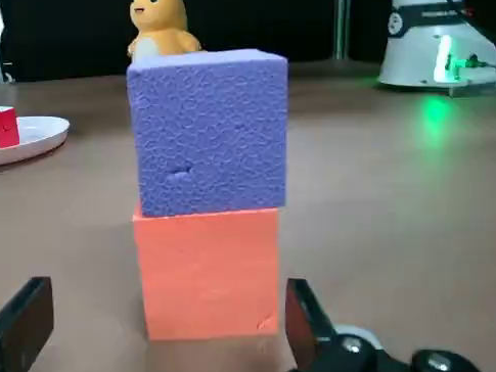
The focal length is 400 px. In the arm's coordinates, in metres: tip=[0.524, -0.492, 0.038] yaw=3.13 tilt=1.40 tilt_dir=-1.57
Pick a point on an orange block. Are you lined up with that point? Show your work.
Orange block: pixel (207, 272)
Where the gripper would land if lowered straight down: (181, 365)
Gap right in the image ≈ 0.014 m
Gap up in the image ≈ 0.014 m
Image right, in the arm's axes = (cos(yaw), sin(yaw)) = (cos(3.13), sin(3.13)) = (-1.000, 0.012)
Image up, in the arm's axes = (-sin(yaw), cos(yaw)) = (-0.012, -1.000)
Move = gap right × image right + gap up × image up = 0.014 × (-1.000, 0.012) + 0.014 × (-0.012, -1.000) = (-0.014, -0.014) m
Target = tip + move = (0.524, -0.492) + (-0.014, -0.014) = (0.510, -0.506) m
Length of the move = √((-0.014)² + (-0.014)²) = 0.01980 m
Lined up (within 0.02 m)? 0.01980 < 0.02, so yes
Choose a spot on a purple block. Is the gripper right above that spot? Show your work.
Purple block: pixel (208, 131)
Where the gripper would land if lowered straight down: (181, 365)
Gap right in the image ≈ 0.019 m
Gap up in the image ≈ 0.013 m
Image right, in the arm's axes = (cos(yaw), sin(yaw)) = (cos(3.13), sin(3.13)) = (-1.000, 0.012)
Image up, in the arm's axes = (-sin(yaw), cos(yaw)) = (-0.012, -1.000)
Move = gap right × image right + gap up × image up = 0.019 × (-1.000, 0.012) + 0.013 × (-0.012, -1.000) = (-0.019, -0.013) m
Target = tip + move = (0.524, -0.492) + (-0.019, -0.013) = (0.505, -0.505) m
Length of the move = √((-0.019)² + (-0.013)²) = 0.023 m
Lined up (within 0.02 m)? 0.023 ≥ 0.02, so no
